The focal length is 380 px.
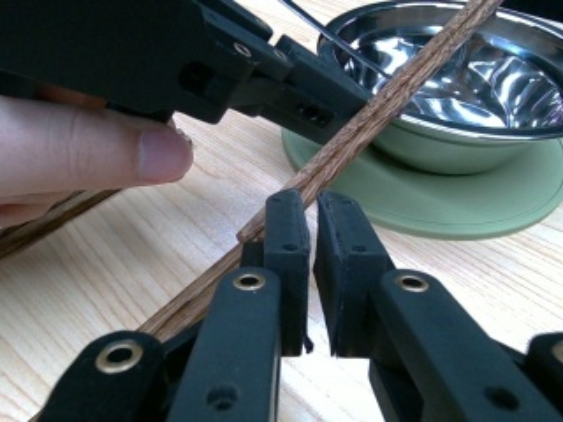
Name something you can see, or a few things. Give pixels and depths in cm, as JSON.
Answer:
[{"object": "wooden sticks", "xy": [363, 113], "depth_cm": 13.5}]

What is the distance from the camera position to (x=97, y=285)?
157mm

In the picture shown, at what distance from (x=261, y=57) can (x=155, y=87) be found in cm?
3.2

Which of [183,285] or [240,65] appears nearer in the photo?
[240,65]

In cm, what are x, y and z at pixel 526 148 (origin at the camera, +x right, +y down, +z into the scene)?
(13.4, -3.4, 20.9)

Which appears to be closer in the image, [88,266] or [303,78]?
[303,78]

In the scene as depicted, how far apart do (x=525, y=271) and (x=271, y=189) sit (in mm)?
120

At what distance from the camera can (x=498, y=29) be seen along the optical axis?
220mm

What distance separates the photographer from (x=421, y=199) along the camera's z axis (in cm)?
18.6

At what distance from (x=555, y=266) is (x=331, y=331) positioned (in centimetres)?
13.8

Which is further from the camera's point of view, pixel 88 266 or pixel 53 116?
pixel 88 266

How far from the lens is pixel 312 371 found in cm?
13.5

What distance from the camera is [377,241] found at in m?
0.07

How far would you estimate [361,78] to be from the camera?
20.1 centimetres

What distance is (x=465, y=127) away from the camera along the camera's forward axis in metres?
0.15

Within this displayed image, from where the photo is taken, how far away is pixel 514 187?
0.19 m

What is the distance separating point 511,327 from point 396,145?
0.09m

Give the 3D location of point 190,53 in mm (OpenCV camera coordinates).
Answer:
(-20, -35, 85)
